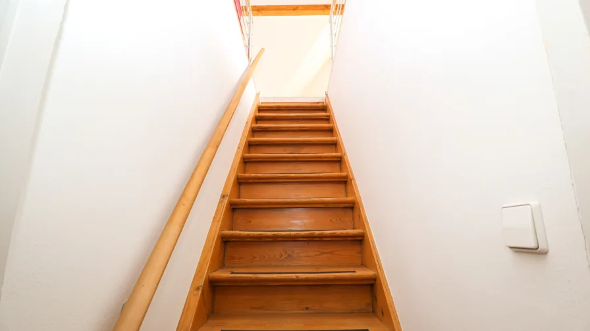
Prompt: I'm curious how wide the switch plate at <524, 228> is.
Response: 75 millimetres

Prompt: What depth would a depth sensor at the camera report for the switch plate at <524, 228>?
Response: 579 millimetres

